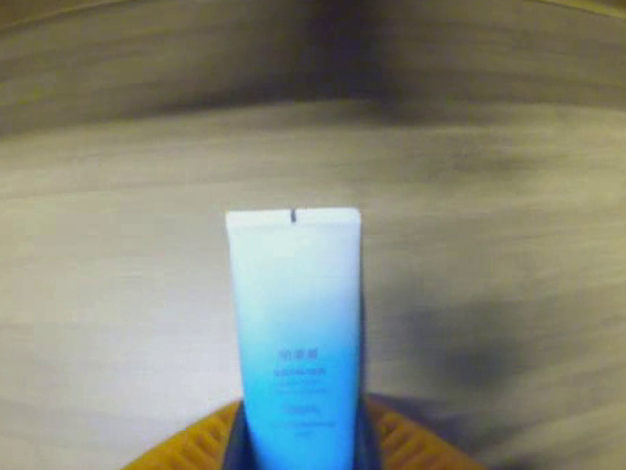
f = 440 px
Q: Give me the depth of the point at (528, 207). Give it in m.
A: Around 0.163 m
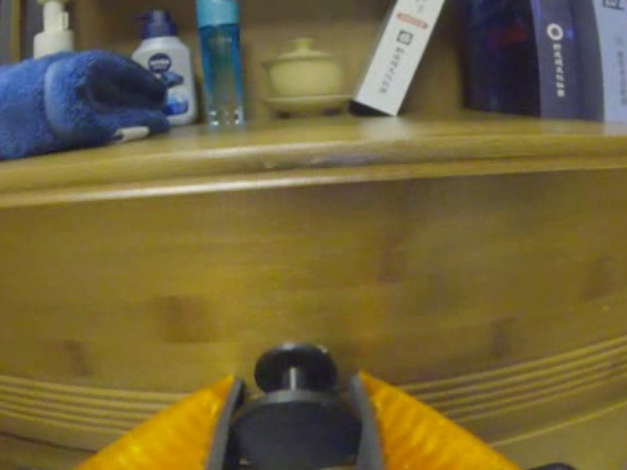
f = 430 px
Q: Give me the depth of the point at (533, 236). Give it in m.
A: Around 0.138 m
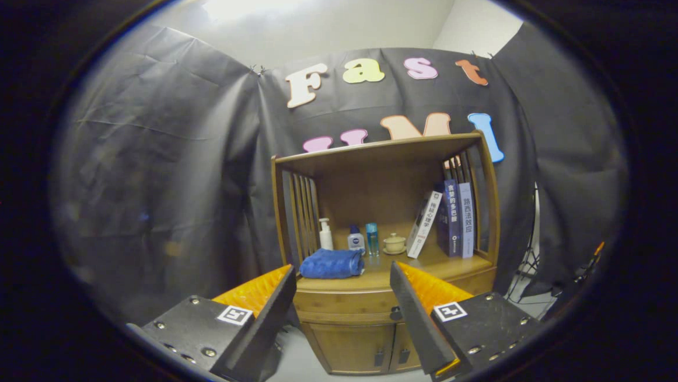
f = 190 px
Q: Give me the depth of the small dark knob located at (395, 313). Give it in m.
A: Around 0.358 m
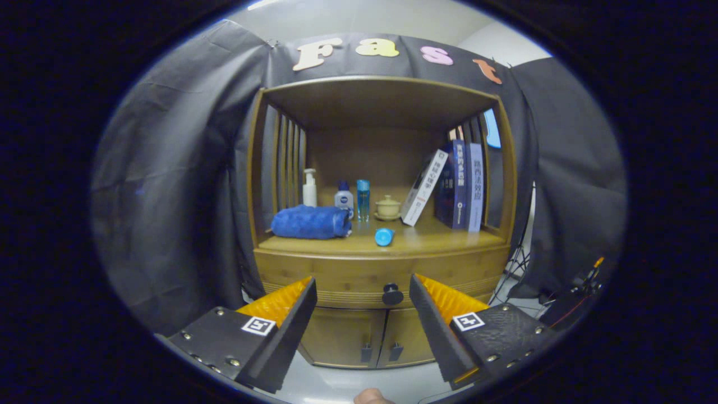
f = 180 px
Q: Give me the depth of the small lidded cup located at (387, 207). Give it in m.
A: Around 0.580 m
